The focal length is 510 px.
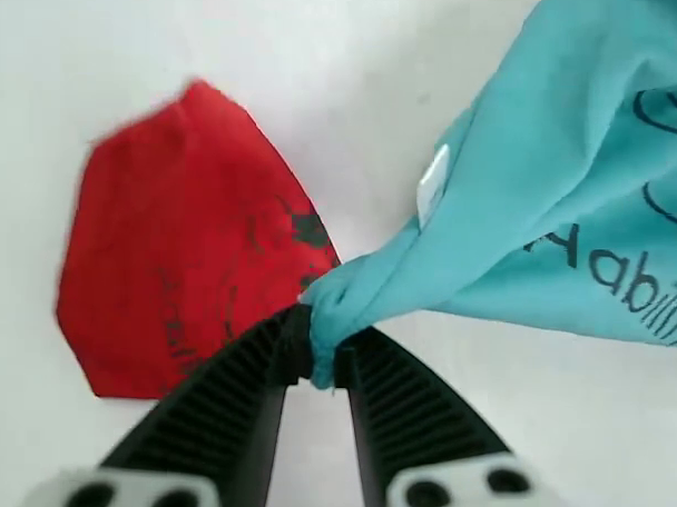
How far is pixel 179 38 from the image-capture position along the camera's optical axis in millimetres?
283

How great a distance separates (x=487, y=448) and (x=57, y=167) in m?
0.316

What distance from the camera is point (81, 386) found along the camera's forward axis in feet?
1.073

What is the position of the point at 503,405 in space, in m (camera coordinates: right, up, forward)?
(0.085, -0.078, 0.262)

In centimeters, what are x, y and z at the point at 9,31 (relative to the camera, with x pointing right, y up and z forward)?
(-20.3, 13.7, 30.8)

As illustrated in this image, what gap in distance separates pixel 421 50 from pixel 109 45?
0.593ft

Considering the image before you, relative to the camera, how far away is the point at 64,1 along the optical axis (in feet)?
0.975

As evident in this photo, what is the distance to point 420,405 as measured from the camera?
0.095 metres

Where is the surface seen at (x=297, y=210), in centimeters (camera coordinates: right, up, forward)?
(-2.1, 2.2, 26.1)

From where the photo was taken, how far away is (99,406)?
0.325 metres

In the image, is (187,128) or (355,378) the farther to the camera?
(187,128)

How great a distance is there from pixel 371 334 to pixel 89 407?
27.6 centimetres

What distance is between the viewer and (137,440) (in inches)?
3.28

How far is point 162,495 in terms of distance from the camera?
0.232 ft

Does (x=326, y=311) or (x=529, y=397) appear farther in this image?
(x=529, y=397)

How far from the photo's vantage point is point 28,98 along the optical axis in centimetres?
31.0

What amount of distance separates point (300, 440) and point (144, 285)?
12.4 cm

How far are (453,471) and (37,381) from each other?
0.342m

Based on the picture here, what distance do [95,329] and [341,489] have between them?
16.8cm

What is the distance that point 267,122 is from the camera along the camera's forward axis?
10.95 inches

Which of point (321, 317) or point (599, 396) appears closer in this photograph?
point (321, 317)
